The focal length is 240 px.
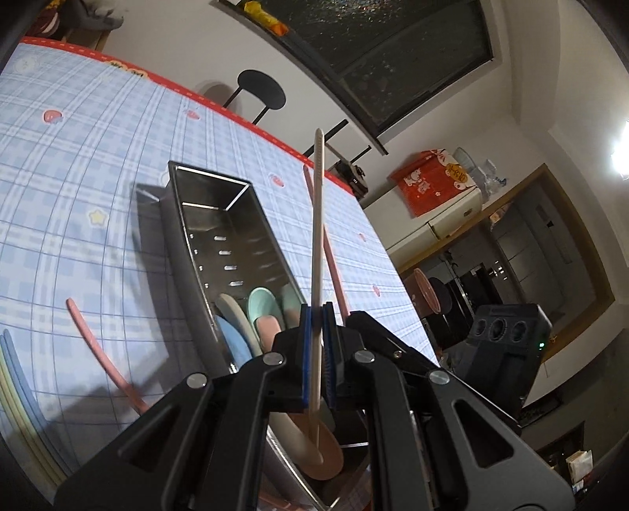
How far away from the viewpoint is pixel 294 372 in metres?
0.07

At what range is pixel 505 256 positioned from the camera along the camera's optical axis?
2.86 m

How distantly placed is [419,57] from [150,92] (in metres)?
1.69

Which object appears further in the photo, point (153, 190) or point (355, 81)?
point (355, 81)

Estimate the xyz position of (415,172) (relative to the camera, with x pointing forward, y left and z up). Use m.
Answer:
(1.797, -0.831, 0.652)

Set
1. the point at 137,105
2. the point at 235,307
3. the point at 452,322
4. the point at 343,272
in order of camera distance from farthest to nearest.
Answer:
the point at 452,322
the point at 343,272
the point at 137,105
the point at 235,307

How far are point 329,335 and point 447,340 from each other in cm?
383.8

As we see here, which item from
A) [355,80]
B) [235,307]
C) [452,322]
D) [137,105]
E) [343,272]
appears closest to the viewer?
[235,307]

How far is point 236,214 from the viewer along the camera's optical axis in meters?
0.24

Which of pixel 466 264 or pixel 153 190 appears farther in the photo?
pixel 466 264

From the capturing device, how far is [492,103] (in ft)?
4.69

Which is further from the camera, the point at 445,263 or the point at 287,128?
the point at 445,263

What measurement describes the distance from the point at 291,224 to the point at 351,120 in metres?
1.31

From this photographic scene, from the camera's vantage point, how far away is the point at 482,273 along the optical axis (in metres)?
3.15

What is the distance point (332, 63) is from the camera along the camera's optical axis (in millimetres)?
1074

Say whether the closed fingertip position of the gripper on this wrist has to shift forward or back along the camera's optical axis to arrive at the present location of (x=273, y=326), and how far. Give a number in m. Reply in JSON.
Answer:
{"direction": "forward", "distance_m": 0.054}

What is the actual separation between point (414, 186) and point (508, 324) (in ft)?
6.09

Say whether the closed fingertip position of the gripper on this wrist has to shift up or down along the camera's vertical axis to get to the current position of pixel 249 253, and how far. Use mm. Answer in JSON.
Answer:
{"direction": "up", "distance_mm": 33}

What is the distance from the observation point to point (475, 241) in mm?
3288

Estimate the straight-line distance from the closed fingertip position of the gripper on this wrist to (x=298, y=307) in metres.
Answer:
0.07

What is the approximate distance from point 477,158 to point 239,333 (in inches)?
93.49

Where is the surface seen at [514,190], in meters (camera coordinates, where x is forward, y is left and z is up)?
(1.636, -1.881, 0.574)

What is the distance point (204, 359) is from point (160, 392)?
0.131 ft

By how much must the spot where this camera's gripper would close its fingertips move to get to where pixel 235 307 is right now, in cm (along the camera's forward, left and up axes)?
(3.7, 5.8, -0.6)

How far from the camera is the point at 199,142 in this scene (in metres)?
0.27

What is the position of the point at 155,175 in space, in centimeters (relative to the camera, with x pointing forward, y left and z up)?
(18.9, 15.4, 7.4)

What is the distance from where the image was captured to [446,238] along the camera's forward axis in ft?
6.57
